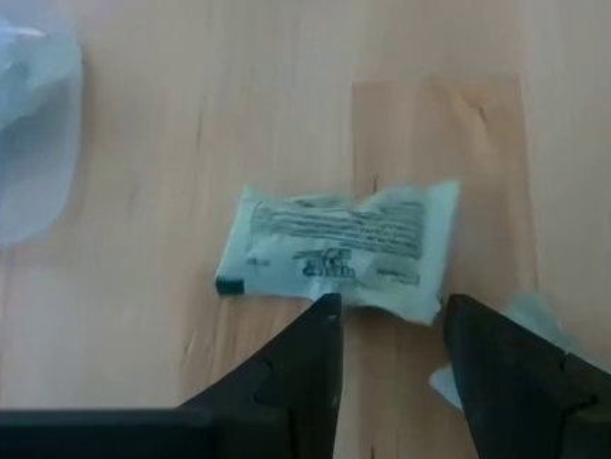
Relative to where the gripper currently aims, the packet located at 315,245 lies 0.02 m to the left and 0.02 m up.
